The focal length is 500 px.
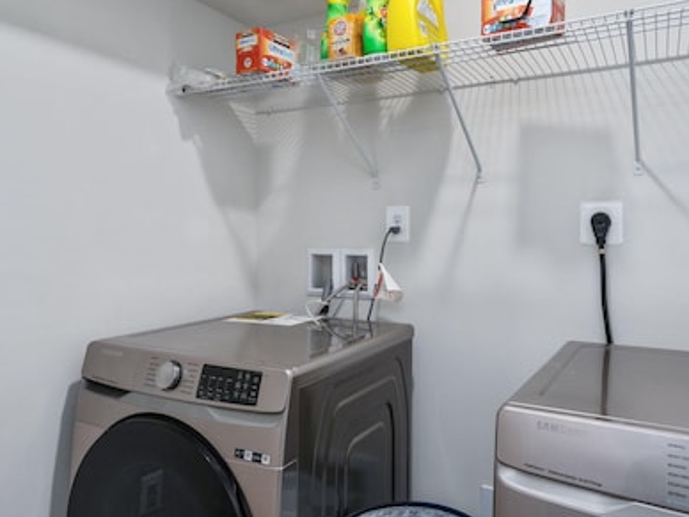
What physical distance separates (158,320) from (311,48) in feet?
3.59

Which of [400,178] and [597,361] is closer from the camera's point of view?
[597,361]

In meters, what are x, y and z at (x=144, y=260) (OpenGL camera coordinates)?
(-0.66, 0.00, -1.74)

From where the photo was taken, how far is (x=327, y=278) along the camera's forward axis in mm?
1965

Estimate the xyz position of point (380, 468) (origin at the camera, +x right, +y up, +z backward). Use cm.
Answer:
(12, -63, -154)

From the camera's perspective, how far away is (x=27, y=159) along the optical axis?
1.42 meters

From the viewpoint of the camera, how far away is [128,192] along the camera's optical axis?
66.1 inches

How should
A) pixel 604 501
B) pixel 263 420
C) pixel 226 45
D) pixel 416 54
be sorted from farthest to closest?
pixel 226 45 > pixel 416 54 > pixel 263 420 > pixel 604 501

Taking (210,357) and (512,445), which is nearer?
(512,445)

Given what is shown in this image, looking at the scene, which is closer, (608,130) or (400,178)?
(608,130)

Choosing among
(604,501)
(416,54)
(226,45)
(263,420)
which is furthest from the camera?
(226,45)

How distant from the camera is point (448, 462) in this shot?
1.68 meters

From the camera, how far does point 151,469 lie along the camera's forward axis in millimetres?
1289

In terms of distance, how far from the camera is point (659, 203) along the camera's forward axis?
1.34 metres

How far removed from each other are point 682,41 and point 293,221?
1.43 metres

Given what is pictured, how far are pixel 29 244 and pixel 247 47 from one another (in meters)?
0.87

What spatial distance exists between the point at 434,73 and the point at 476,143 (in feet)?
0.86

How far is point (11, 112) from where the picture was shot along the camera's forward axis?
139 centimetres

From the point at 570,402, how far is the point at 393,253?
987mm

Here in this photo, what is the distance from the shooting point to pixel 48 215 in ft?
4.83

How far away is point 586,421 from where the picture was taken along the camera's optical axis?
0.79 metres

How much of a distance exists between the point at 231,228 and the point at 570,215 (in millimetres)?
1285

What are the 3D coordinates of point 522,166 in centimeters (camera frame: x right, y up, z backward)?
(57, 29, -154)
